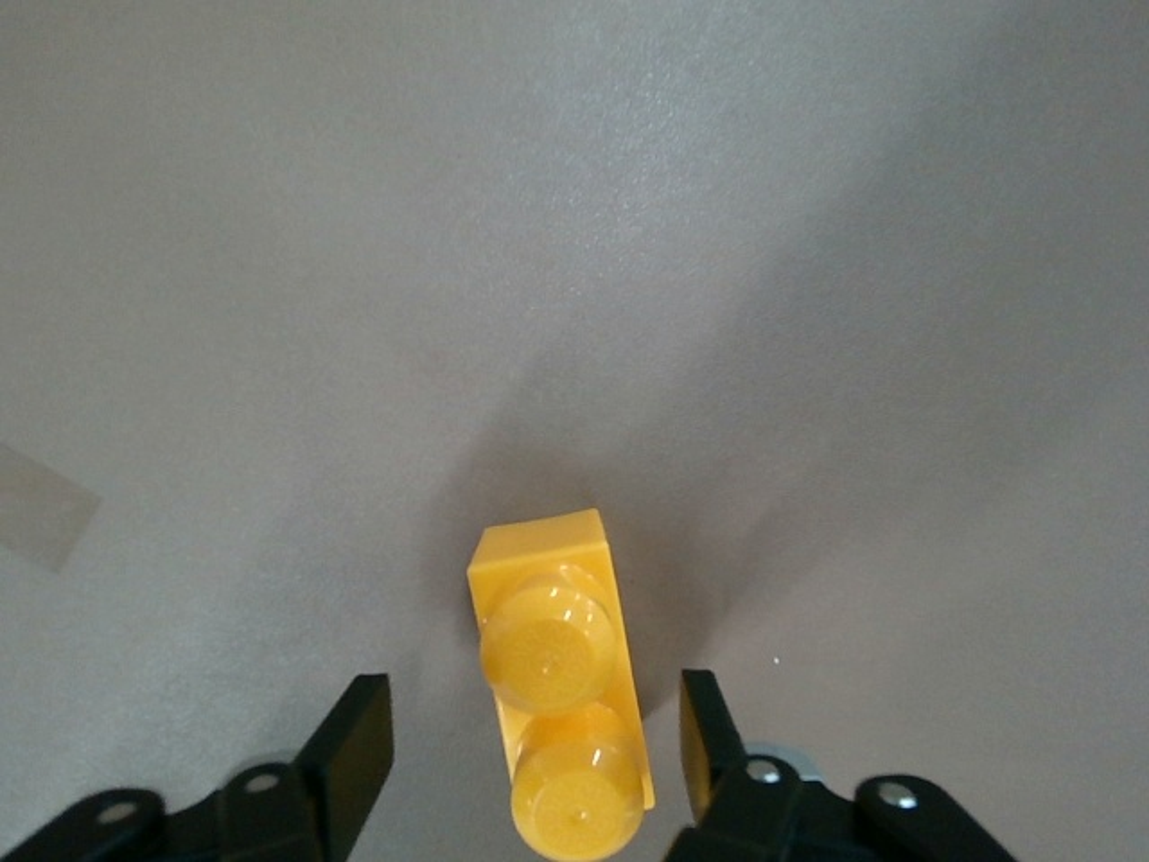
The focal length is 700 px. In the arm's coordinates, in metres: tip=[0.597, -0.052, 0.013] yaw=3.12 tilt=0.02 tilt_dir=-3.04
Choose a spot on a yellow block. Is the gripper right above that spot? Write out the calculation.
Yellow block: pixel (553, 703)
Where the gripper would land: (536, 701)
Gap right in the image: about 0.005 m
Gap up in the image: about 0.011 m
Image right, in the arm's axes = (cos(yaw), sin(yaw)) = (cos(3.12), sin(3.12)) = (-1.000, 0.022)
Image up, in the arm's axes = (-sin(yaw), cos(yaw)) = (-0.022, -1.000)
Move = gap right * image right + gap up * image up = 0.005 * (-1.000, 0.022) + 0.011 * (-0.022, -1.000) = (-0.005, -0.011) m
Goal = tip + move = (0.597, -0.052) + (-0.005, -0.011) = (0.592, -0.063) m
Distance to move = sqrt((-0.005)^2 + (-0.011)^2) = 0.012 m
Lined up (within 0.02 m)? 0.012 < 0.02, so yes
